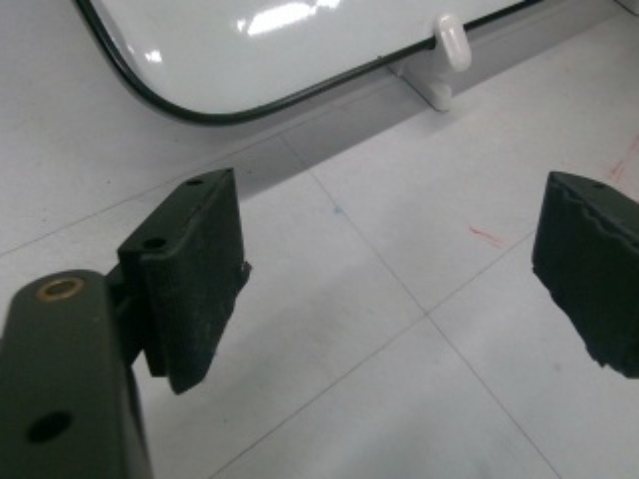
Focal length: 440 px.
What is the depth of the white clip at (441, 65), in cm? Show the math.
Physical span ≈ 3.3 cm
Opposite edges: (419, 94), (465, 36)
Apparent span = √((465 − 419)² + (94 − 36)²) = 74 px
Distance = focal length × physical span / apparent span = 440 × 3.3 / 74 = 19.6 cm
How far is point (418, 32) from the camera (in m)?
0.168
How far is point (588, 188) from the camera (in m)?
0.090
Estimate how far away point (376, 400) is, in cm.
13.2
